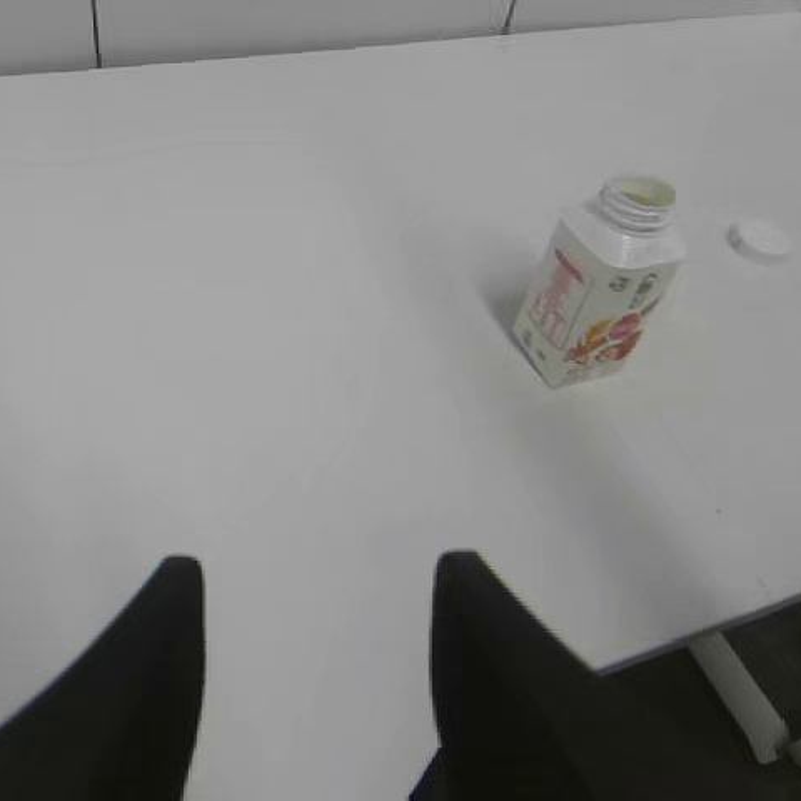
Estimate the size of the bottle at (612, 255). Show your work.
True size ≈ 12.8 cm
Edge pixels: (545, 379), (655, 178)
Size in the image = sqrt((655 - 545)^2 + (379 - 178)^2) = 229 px
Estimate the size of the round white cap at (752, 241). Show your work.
True size ≈ 4.3 cm
Edge pixels: (730, 241), (790, 241)
Size in the image = 790 - 730 = 60 px
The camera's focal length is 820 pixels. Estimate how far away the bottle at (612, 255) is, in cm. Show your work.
Depth = focal length * true size / size in the image = 820 * 12.8 / 229 = 45.8 cm
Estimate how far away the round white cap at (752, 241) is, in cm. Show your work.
Depth = focal length * true size / size in the image = 820 * 4.3 / 60 = 58.8 cm
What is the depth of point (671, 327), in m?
0.544
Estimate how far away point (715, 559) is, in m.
0.425
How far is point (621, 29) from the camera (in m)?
0.844
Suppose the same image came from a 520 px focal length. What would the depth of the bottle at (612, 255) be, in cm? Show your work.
Depth = focal length * true size / size in the image = 520 * 12.8 / 229 = 29.1 cm
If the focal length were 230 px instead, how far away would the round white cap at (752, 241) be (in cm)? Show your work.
Depth = focal length * true size / size in the image = 230 * 4.3 / 60 = 16.5 cm
